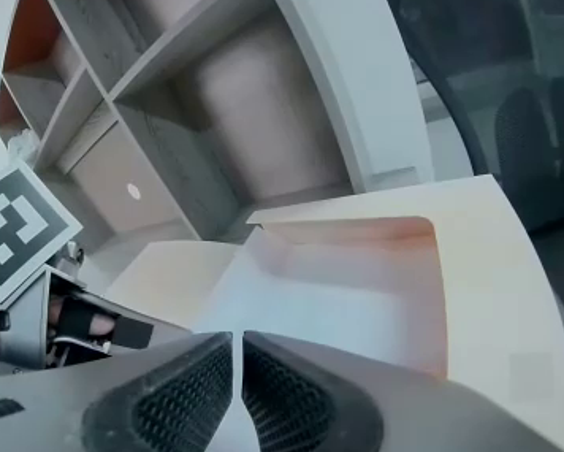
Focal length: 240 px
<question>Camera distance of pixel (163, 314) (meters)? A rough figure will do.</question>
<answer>0.27 m</answer>
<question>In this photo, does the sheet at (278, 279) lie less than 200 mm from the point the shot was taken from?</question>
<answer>no</answer>
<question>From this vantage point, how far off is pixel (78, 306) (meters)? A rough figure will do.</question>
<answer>0.11 m</answer>
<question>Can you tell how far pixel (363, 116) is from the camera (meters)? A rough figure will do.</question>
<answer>0.30 m</answer>
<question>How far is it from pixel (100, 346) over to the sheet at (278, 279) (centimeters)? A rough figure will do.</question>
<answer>18 cm</answer>
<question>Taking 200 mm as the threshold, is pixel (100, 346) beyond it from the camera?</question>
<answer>no</answer>
